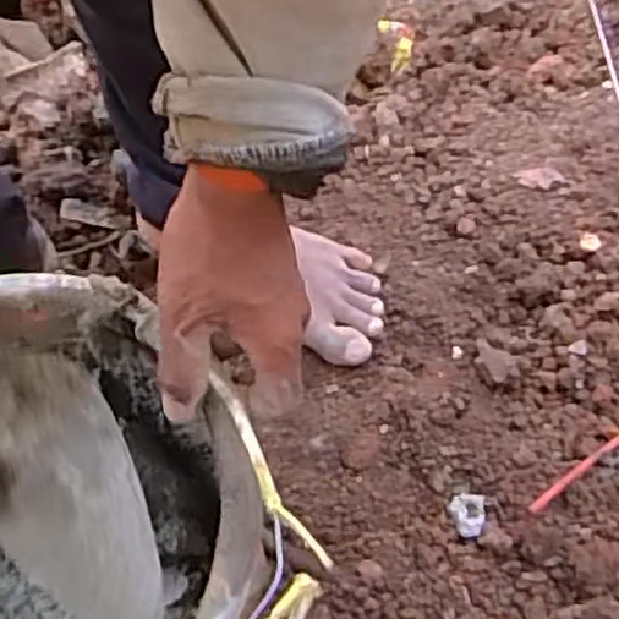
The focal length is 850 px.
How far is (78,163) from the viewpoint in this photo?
29.87 inches

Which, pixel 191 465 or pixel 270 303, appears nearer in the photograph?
pixel 270 303

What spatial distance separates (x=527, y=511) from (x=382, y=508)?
0.110m

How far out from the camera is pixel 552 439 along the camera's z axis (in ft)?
2.157

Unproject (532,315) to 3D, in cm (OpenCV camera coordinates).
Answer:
(19.2, 0.5, 71.7)

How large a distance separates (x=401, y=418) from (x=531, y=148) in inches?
12.39

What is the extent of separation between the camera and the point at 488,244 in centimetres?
75.6

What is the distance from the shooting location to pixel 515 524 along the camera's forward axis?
615 mm

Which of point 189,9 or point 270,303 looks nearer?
point 189,9

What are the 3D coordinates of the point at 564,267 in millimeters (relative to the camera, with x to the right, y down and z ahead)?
(223, -36, 731)

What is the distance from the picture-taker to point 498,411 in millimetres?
679

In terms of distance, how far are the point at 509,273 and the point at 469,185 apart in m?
0.105

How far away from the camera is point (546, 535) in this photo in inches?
23.98

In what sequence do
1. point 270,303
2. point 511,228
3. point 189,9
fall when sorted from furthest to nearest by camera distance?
point 511,228
point 270,303
point 189,9

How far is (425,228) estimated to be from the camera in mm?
779

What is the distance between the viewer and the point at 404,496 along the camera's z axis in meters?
0.637

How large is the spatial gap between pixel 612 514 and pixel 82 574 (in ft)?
1.277

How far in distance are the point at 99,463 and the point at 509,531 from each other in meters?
0.340

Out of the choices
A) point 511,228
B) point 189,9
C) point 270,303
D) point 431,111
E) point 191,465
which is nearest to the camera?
point 189,9

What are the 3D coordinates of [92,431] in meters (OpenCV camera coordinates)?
(-0.097, 0.056, 0.392)

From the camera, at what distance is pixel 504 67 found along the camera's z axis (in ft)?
2.918

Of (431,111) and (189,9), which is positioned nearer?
(189,9)

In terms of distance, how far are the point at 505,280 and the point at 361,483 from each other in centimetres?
22.7
